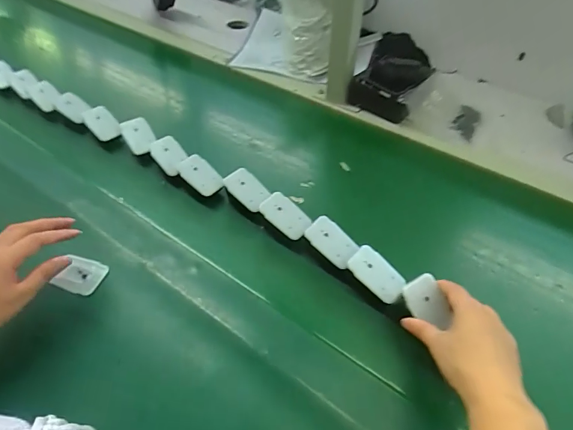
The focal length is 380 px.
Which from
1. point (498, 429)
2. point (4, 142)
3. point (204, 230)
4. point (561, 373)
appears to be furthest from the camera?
point (4, 142)

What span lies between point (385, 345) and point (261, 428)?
16.5 centimetres

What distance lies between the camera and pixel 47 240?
0.396m

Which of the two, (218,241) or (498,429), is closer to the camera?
(498,429)

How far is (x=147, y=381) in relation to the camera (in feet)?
1.290

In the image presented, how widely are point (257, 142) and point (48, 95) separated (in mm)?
366

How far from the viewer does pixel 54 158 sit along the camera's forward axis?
603 mm

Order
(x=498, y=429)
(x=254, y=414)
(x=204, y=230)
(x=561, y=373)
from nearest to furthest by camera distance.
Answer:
(x=498, y=429), (x=254, y=414), (x=561, y=373), (x=204, y=230)

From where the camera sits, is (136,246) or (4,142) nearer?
(136,246)

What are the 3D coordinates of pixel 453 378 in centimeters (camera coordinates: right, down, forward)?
(13.8, 13.4, 31.1)

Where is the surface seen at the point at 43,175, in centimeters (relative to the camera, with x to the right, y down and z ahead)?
(-37.2, -6.1, 57.8)

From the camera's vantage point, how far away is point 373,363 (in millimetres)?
440

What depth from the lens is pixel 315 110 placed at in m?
0.708

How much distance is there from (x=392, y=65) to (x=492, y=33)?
1.221 ft

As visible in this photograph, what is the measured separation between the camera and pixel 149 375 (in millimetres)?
397

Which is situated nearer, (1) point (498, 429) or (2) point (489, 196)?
(1) point (498, 429)

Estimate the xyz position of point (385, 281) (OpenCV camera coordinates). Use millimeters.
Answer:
(116, 78, 441)

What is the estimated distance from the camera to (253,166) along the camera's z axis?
65.0cm

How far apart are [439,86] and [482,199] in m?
0.215

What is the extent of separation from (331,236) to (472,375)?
0.739 feet

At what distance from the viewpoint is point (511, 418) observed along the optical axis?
265 millimetres

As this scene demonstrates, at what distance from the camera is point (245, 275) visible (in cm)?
52.3

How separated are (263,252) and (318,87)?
1.177ft
